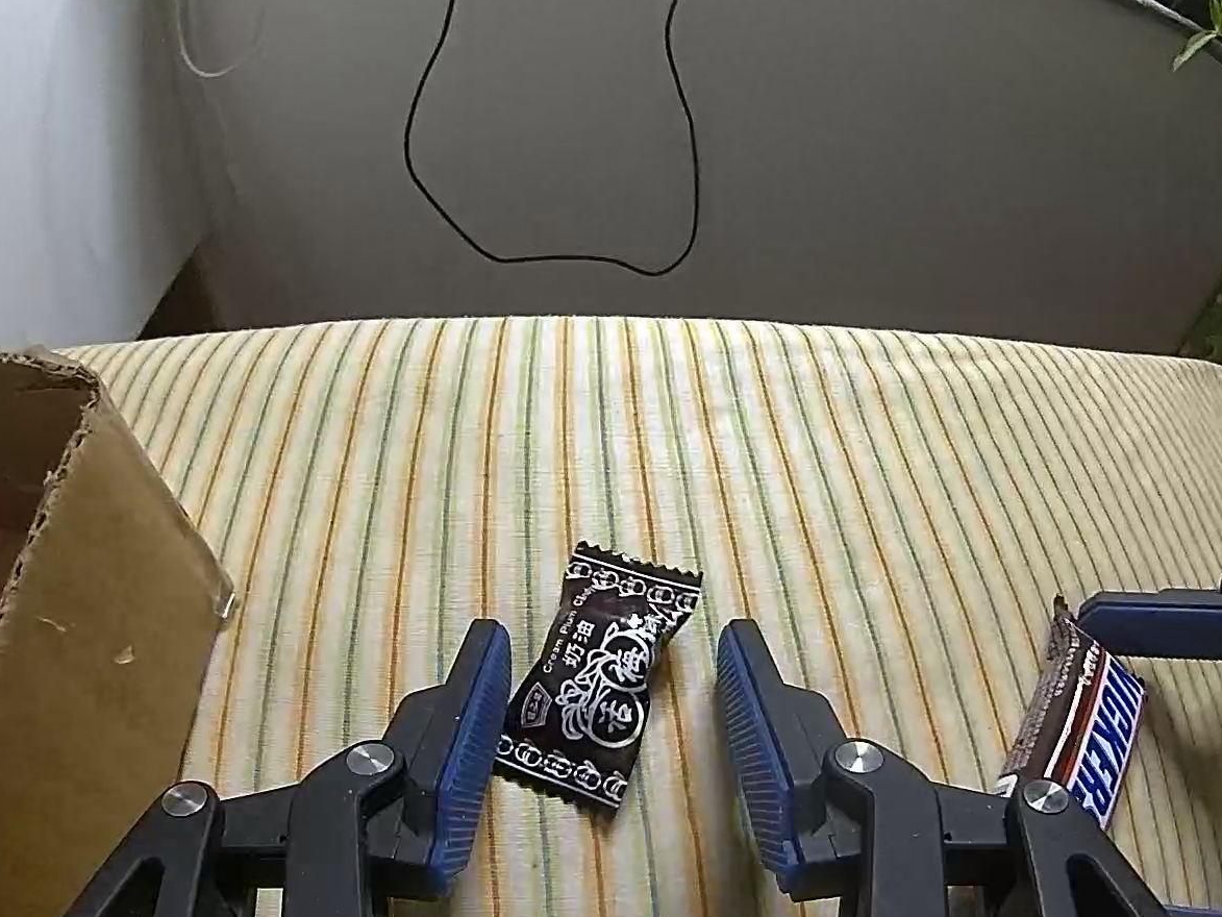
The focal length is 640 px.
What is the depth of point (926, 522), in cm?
15.5
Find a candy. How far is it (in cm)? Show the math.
Position in the image: (596, 687)
Edge pixels: (541, 651), (649, 692)
Size in the image = sqrt((649 - 541)^2 + (692 - 651)^2) = 116 px
Physical size: about 2.2 cm
Depth = focal length * physical size / size in the image = 640 * 2.2 / 116 = 12.1 cm
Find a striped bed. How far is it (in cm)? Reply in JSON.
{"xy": [837, 447], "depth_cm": 16.8}
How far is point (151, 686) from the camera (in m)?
0.090
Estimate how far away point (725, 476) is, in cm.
15.8
